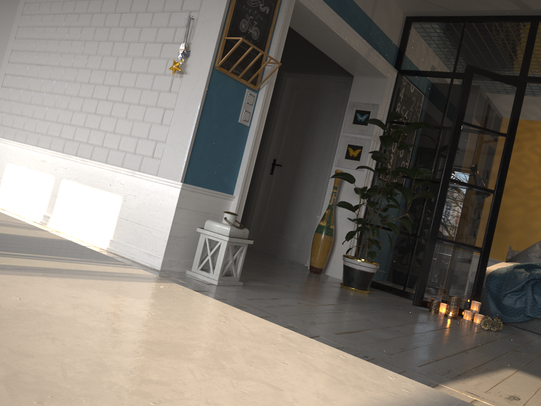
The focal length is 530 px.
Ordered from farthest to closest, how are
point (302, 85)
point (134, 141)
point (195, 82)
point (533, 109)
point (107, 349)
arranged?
point (533, 109), point (302, 85), point (134, 141), point (195, 82), point (107, 349)

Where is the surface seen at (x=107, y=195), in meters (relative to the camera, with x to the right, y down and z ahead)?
(-1.21, -0.06, 3.96)

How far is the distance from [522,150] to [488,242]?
10.1 ft

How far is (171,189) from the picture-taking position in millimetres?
3608

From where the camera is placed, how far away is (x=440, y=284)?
16.3 ft

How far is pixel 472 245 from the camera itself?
198 inches

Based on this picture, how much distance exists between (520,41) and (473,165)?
4.45 feet

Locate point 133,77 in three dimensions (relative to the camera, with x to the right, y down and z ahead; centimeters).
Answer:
(-104, -94, 396)

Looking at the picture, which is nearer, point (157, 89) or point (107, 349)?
point (107, 349)

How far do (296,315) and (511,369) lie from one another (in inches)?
50.6

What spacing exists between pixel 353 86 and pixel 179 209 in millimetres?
3119

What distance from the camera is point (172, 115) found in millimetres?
3673

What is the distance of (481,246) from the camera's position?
504 centimetres

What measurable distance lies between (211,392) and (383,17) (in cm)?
567

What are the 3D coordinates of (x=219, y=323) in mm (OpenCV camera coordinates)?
(-37, 87, 393)

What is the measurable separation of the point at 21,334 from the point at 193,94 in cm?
343

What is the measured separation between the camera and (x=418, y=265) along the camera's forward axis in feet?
17.8

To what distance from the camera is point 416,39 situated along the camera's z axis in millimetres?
5748

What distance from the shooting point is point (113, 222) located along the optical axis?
3.88 m

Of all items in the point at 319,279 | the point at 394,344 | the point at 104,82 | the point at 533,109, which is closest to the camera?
the point at 394,344

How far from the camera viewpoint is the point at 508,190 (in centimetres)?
752

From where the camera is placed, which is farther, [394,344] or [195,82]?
[195,82]

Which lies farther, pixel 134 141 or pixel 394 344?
pixel 134 141
